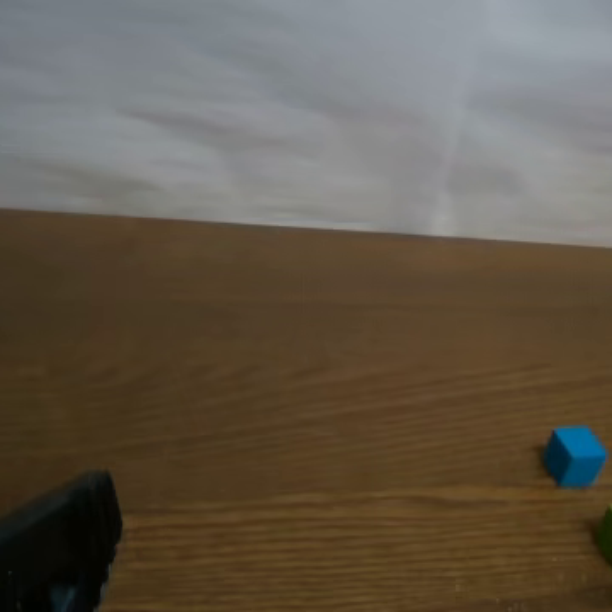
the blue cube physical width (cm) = 3.7
